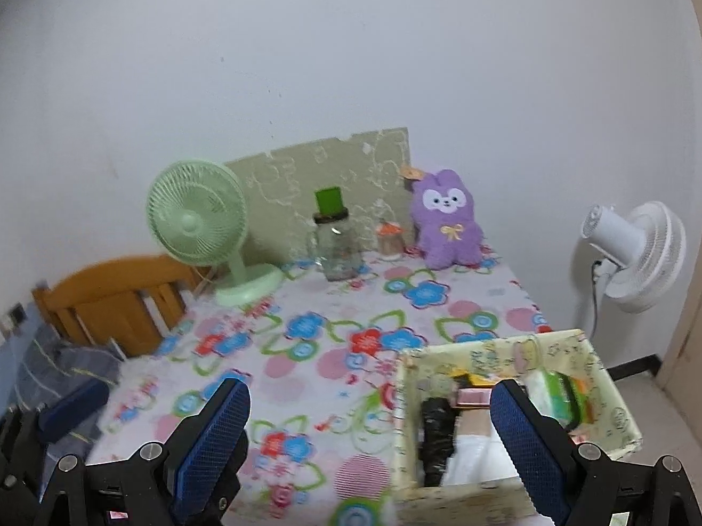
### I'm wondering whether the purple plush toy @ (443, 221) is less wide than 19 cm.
Yes.

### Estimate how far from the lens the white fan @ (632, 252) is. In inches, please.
Approx. 22.8 in.

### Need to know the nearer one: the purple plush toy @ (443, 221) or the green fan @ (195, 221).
The green fan.

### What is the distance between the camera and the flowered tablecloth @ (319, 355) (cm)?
Approx. 48.9 cm.

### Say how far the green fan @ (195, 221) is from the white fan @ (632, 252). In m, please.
Approx. 0.927 m.

